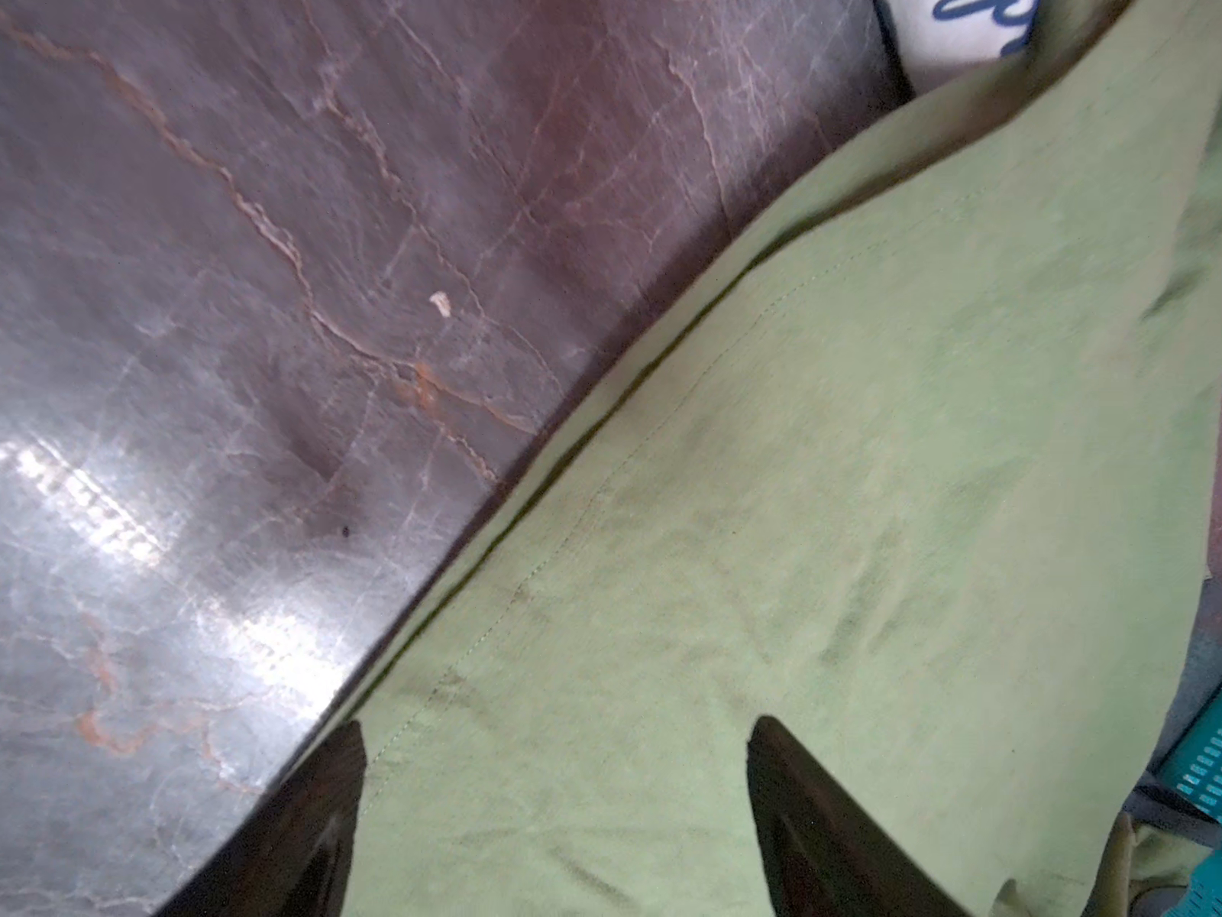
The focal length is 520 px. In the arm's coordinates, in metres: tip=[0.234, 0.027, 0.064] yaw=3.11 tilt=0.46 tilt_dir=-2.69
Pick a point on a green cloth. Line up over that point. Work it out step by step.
Green cloth: pixel (859, 517)
Where the gripper would land: (469, 598)
Offset right in the picture ≈ 0.152 m
Offset up in the picture ≈ 0.002 m
Picture right, in the arm's axes = (cos(yaw), sin(yaw)) = (cos(3.11), sin(3.11)) = (-1.000, 0.032)
Picture up, in the arm's axes = (-sin(yaw), cos(yaw)) = (-0.032, -1.000)
Move = offset right × picture right + offset up × picture up = 0.152 × (-1.000, 0.032) + 0.002 × (-0.032, -1.000) = (-0.152, 0.003) m
Target = tip + move = (0.234, 0.027) + (-0.152, 0.003) = (0.082, 0.030) m
Length of the move = √((-0.152)² + 0.003²) = 0.152 m
Lined up before moving (within 0.02 m)? 0.152 ≥ 0.02, so no
